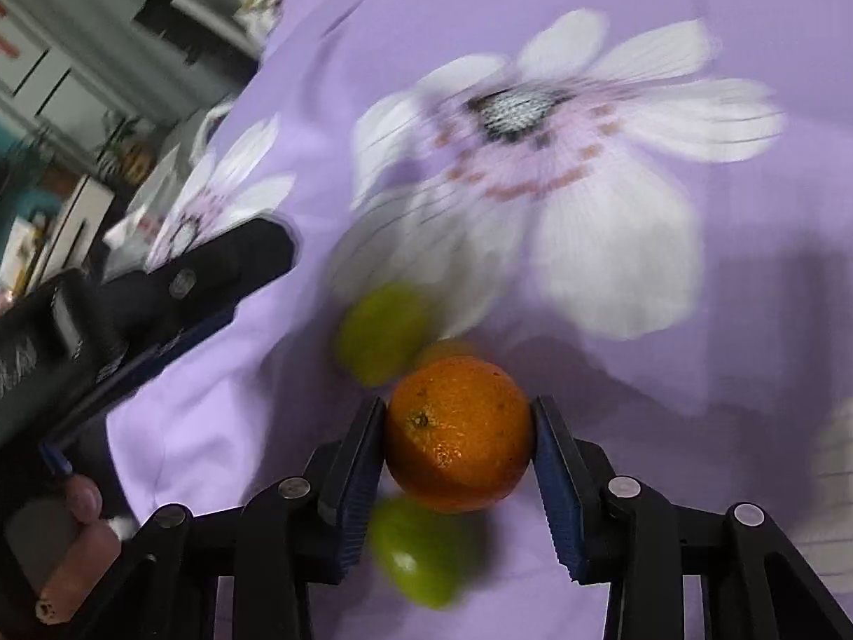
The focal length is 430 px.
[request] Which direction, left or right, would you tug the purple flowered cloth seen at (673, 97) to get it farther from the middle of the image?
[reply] Right.
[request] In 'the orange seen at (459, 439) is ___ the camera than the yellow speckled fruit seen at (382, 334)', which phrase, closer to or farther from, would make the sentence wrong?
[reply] Farther from.
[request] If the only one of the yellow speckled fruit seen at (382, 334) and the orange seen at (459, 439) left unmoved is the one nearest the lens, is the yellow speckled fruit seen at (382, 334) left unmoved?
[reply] No.
